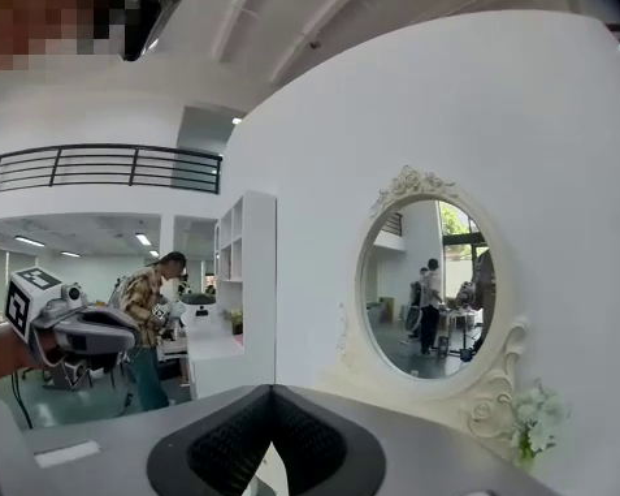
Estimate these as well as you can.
the spot at (116, 331) camera distance ... 14.7 centimetres.
the spot at (297, 228) camera range ... 124.8 centimetres.
camera range to the spot at (372, 113) ... 80.0 centimetres.
distance to the spot at (302, 363) minus distance to the spot at (411, 132) ... 42.3 centimetres.
the spot at (182, 189) camera depth ... 334.6 centimetres.
the spot at (181, 370) camera range ... 188.6 centimetres.
